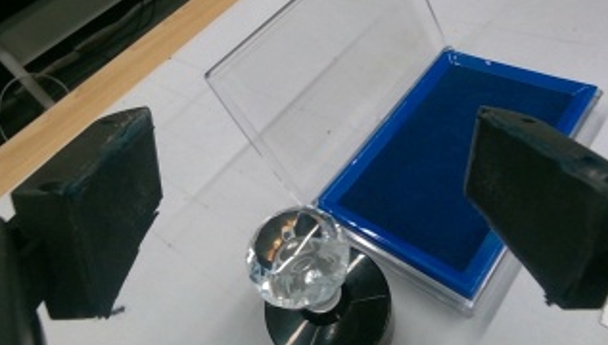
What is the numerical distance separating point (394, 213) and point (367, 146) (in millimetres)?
44

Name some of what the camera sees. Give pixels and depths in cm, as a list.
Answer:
- stamp [305, 259]: 13.1 cm

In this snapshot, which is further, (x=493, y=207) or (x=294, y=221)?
(x=294, y=221)

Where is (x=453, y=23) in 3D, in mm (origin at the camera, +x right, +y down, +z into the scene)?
(106, -106, 296)

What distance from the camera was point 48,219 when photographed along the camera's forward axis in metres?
0.067

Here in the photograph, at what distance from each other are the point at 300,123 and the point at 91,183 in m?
0.142

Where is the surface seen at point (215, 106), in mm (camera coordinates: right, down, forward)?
(-65, -49, 304)

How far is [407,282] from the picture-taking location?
0.193 meters

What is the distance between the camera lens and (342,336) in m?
0.162

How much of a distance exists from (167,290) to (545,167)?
0.633ft

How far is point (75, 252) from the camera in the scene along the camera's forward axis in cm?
6.9

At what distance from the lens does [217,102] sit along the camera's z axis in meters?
0.306

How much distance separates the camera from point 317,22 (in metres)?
0.202

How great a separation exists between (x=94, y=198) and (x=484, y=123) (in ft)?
0.281

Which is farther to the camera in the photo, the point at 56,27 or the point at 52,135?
the point at 56,27

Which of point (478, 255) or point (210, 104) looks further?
point (210, 104)

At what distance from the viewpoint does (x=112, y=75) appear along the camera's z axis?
397 mm

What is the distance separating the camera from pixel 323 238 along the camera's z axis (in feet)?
0.435
